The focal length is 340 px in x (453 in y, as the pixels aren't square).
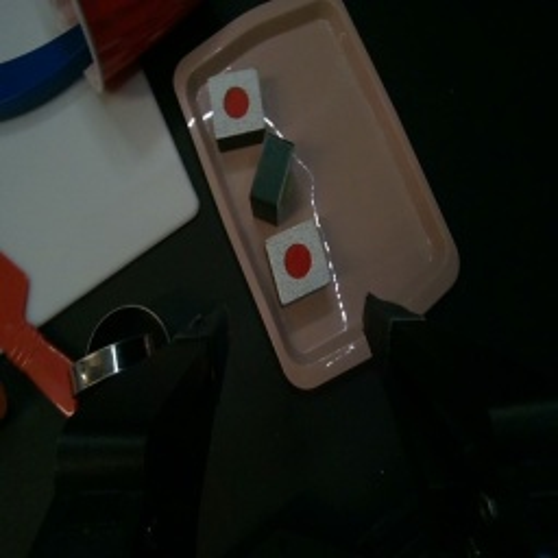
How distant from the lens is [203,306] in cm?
24.9

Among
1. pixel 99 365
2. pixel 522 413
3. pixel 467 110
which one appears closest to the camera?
pixel 522 413

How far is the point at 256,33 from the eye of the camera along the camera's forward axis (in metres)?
0.275

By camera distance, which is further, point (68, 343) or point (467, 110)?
point (467, 110)

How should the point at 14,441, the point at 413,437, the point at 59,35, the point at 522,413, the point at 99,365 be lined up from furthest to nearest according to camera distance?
the point at 59,35, the point at 14,441, the point at 99,365, the point at 413,437, the point at 522,413

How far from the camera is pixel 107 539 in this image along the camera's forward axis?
2.53 inches

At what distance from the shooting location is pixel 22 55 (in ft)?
0.829

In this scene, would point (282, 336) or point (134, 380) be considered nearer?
point (134, 380)

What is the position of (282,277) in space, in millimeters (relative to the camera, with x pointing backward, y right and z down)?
(-238, 1, -1)

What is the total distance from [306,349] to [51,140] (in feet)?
0.743

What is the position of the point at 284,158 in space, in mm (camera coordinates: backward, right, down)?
(-232, 2, -62)

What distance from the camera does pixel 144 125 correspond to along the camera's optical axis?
263 mm

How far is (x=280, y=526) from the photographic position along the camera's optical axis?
0.232m

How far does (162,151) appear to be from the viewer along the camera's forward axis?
0.261 meters

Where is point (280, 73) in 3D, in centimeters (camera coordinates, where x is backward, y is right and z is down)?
(-27.5, -0.1, -12.6)

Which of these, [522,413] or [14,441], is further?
[14,441]

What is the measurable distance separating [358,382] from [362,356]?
0.015 meters

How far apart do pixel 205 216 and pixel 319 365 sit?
11.8cm

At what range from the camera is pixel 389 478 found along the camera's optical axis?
0.789 feet

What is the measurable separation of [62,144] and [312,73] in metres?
0.200

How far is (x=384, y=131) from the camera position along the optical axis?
274mm

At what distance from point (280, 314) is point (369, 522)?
0.410 ft

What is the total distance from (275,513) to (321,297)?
0.117 m
